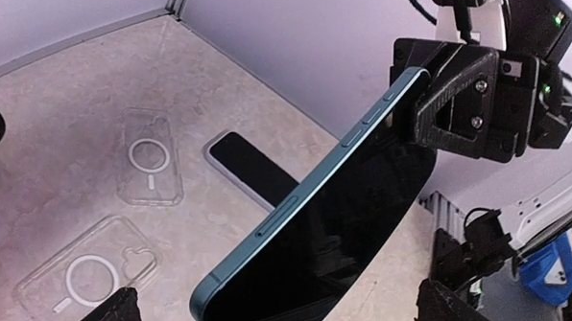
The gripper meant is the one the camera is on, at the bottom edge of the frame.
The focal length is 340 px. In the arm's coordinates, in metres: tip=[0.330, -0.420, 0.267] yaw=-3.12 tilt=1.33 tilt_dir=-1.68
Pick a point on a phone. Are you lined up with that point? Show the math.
Phone: at (280, 282)
Where the gripper would land if it went straight down: (259, 319)
Error right in the image ≈ 0.004 m
Error up in the image ≈ 0.012 m
Image right, in the arm's axes = (cos(yaw), sin(yaw)) = (cos(-3.12), sin(-3.12)) = (-1.000, -0.022)
Image up, in the arm's axes = (-sin(yaw), cos(yaw)) = (0.022, -1.000)
Move = error right × image right + error up × image up = 0.004 × (-1.000, -0.022) + 0.012 × (0.022, -1.000) = (-0.004, -0.012) m
Goal = tip + move = (0.330, -0.420) + (-0.004, -0.012) = (0.326, -0.432) m
Distance to move = √((-0.004)² + (-0.012)²) = 0.013 m
Lined up (within 0.02 m)? 0.013 < 0.02, so yes
